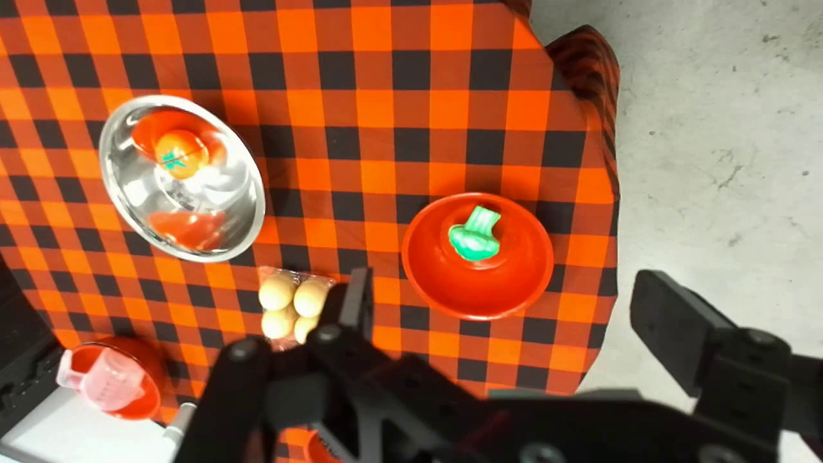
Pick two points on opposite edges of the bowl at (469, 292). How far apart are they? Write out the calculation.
Actual size ≈ 16.5 cm
Edge pixels: (401, 256), (553, 256)
Size in the image = 553 − 401 = 152 px
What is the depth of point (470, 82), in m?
0.484
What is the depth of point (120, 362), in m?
0.761
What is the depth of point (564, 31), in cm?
112.5
